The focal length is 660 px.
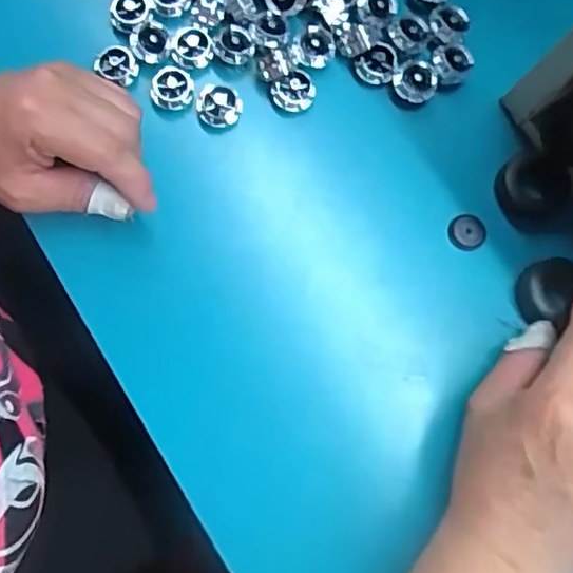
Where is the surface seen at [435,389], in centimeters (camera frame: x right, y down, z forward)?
(8.2, 5.6, 38.9)

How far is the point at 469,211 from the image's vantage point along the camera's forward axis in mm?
393

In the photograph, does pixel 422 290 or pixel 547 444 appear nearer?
pixel 547 444

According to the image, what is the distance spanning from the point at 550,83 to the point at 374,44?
0.098m

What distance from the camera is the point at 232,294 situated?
1.309ft

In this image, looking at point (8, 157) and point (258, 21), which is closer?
point (8, 157)

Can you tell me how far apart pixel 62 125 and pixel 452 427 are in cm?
26.2

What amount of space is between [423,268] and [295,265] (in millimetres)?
74

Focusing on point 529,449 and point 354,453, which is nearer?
point 529,449

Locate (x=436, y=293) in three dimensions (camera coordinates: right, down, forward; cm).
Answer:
(8.5, 0.3, 39.4)

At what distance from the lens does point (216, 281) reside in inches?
15.66

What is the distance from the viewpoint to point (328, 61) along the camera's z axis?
0.386m

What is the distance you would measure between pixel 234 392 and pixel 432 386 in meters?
0.111

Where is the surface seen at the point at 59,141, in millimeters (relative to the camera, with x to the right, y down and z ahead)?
(-108, -69, 300)

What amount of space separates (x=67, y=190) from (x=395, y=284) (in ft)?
0.639

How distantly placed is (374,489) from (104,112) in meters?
0.249

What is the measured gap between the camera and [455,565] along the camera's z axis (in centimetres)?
32.4

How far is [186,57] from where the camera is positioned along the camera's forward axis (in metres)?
0.379

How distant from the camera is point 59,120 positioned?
29.8 centimetres

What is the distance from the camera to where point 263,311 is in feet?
1.311

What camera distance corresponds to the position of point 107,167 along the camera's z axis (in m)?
0.310
